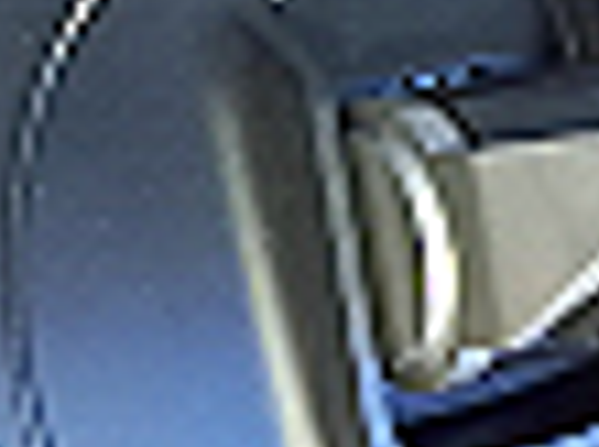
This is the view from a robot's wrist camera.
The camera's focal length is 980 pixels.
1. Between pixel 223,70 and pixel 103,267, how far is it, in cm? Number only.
10.3
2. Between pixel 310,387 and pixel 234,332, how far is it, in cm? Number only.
4.1
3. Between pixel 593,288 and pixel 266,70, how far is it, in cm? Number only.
16.8
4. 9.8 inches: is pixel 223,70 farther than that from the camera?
yep
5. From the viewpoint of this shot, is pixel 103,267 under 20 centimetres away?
nope
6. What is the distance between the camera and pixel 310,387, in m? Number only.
0.425
